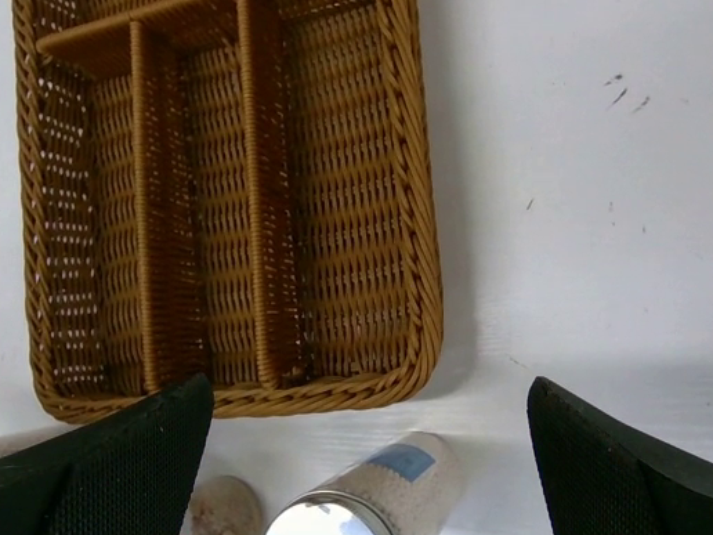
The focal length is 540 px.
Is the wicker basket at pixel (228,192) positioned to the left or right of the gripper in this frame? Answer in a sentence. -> For the wicker basket, it's left.
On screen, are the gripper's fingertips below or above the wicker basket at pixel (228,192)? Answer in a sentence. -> In the photo, the gripper's fingertips are below the wicker basket at pixel (228,192).
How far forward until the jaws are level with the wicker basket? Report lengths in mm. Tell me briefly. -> 241 millimeters along the approach axis.
